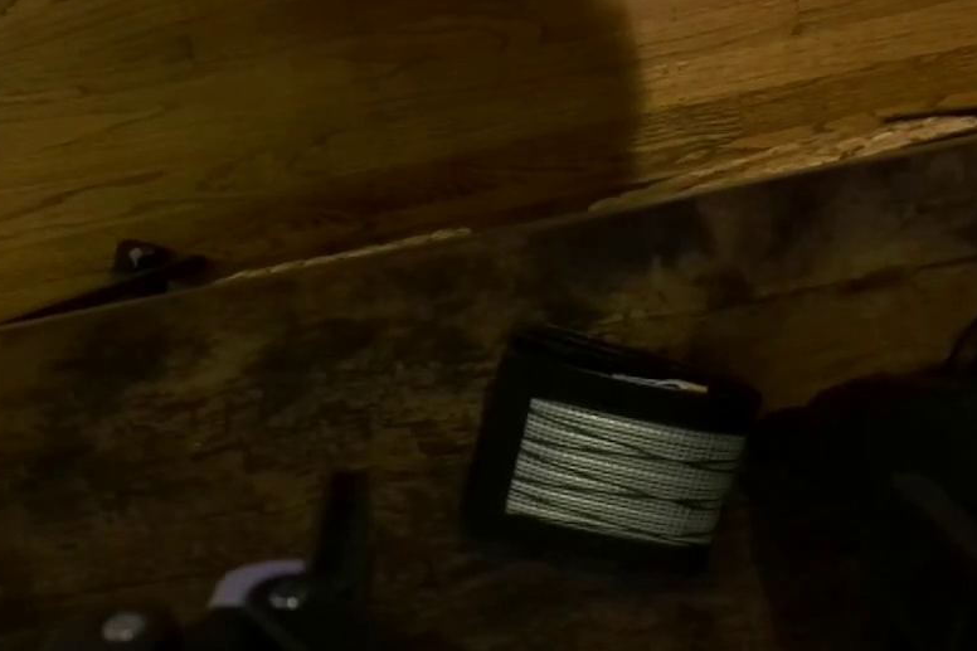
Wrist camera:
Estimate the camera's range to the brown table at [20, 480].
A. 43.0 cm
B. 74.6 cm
A.
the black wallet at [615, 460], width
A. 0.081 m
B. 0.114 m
B.
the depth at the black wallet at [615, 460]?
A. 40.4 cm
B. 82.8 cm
A.
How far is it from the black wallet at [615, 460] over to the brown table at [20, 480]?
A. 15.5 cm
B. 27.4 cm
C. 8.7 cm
B.
